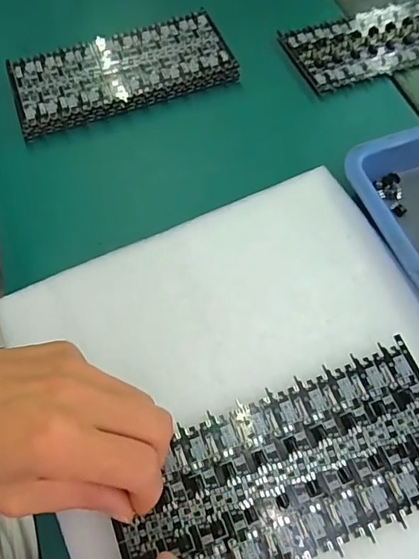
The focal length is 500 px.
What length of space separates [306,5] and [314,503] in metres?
0.408

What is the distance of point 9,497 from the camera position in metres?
0.190

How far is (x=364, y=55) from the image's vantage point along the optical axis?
40.5 centimetres

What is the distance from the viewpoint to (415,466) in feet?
0.734

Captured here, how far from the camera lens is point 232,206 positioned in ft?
1.031

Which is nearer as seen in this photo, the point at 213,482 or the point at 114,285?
the point at 213,482

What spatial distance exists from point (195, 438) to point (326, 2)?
394 mm

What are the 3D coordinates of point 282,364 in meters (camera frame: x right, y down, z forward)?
(0.038, 0.044, 0.254)

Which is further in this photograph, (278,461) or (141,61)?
(141,61)

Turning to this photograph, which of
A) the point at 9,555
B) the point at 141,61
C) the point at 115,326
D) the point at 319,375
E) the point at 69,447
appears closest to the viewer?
the point at 69,447

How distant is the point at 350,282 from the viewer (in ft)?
0.908

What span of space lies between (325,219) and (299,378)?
0.104 metres

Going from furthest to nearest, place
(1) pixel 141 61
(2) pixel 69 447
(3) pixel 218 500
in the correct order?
(1) pixel 141 61, (3) pixel 218 500, (2) pixel 69 447

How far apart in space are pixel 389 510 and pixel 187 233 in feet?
0.610

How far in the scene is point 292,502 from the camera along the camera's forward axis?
220 millimetres

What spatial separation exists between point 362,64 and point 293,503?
13.11 inches

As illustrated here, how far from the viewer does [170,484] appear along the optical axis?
0.227 m

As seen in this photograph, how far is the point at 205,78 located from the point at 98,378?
10.78 inches

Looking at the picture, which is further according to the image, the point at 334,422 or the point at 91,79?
the point at 91,79

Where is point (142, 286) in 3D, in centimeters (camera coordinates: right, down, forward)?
(-3.8, 0.5, 29.1)

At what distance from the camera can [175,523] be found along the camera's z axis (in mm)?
219

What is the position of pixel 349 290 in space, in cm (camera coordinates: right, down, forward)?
(7.8, 0.7, 27.4)

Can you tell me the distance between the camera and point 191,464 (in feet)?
0.757
